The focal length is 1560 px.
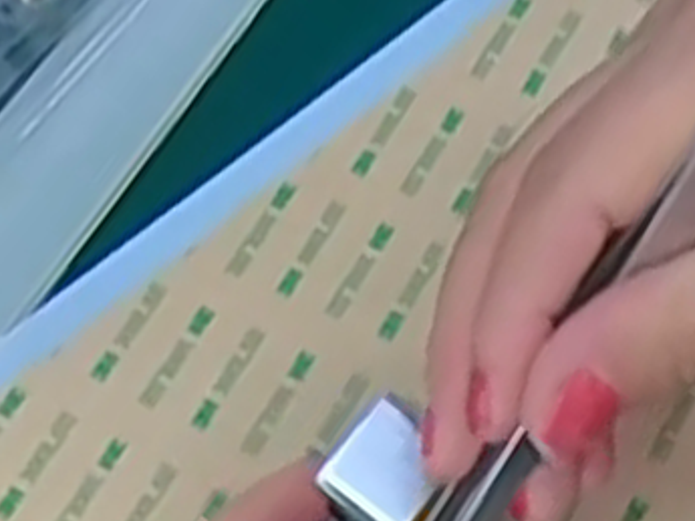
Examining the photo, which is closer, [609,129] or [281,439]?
[609,129]

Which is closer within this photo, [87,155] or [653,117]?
[653,117]

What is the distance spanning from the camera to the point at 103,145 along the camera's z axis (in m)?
0.420

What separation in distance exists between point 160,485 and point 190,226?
0.209ft

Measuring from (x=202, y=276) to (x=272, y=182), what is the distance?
2.9 centimetres

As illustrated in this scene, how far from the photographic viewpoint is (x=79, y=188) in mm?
416

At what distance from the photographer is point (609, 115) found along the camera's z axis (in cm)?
23.7

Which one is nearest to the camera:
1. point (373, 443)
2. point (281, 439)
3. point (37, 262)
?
point (373, 443)

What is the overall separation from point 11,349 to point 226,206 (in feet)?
0.191

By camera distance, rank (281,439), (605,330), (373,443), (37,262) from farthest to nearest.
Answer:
1. (37,262)
2. (281,439)
3. (373,443)
4. (605,330)

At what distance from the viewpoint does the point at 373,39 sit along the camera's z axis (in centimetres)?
47.2

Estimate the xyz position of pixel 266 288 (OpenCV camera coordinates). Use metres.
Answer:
(-0.018, 0.006, 0.350)

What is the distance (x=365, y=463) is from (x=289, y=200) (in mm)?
107

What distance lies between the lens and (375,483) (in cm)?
26.6

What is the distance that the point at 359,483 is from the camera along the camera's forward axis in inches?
10.46

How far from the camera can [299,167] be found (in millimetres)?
365

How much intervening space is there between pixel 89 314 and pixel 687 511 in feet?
0.451

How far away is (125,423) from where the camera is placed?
0.339 meters

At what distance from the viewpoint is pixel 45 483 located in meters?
0.334

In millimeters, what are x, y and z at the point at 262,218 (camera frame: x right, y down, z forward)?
(-19, -10, 359)

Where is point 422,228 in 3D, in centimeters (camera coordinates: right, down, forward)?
(1.7, -0.7, 35.1)

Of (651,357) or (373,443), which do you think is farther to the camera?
(373,443)

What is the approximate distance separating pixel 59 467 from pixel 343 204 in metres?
0.085
